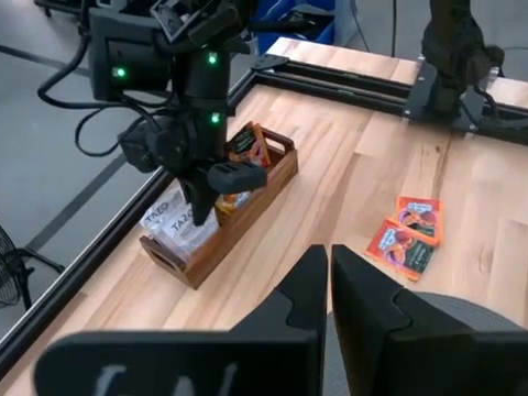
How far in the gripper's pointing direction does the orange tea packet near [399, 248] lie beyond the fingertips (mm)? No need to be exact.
326 millimeters
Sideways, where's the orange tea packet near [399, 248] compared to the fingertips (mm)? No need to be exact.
125 millimeters right
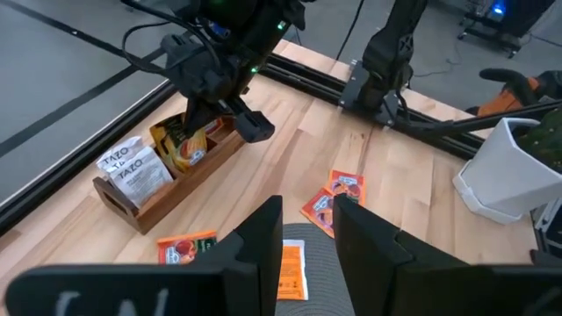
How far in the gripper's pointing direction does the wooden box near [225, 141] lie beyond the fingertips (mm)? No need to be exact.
334 millimeters
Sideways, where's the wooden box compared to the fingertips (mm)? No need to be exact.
103 millimeters left
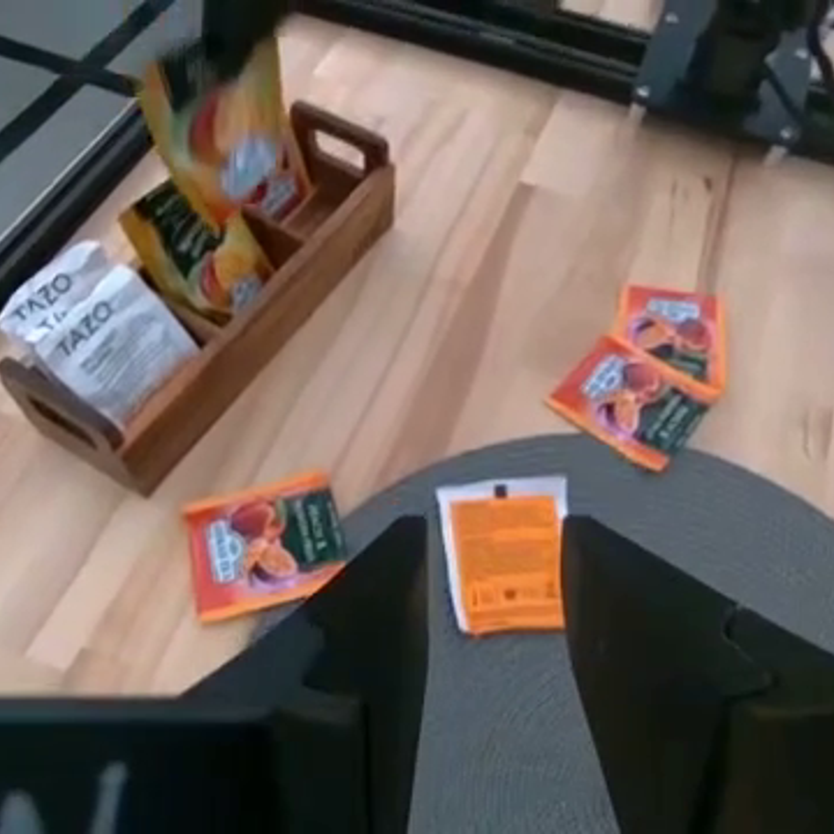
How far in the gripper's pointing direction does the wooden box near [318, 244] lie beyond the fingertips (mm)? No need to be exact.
338 millimeters
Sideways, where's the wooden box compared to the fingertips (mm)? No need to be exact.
75 millimeters left
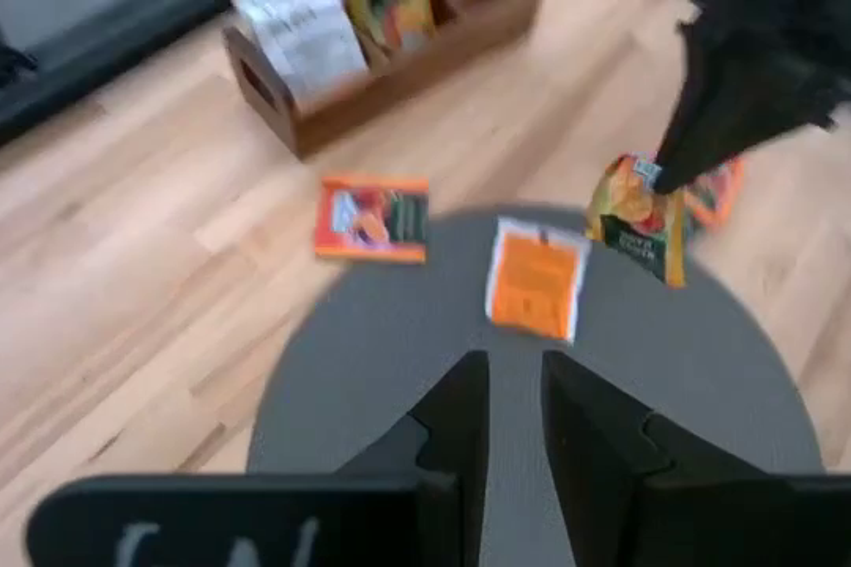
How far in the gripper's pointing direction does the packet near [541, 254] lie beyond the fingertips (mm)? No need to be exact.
258 millimeters
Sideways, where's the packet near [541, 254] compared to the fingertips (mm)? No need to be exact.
40 millimeters right
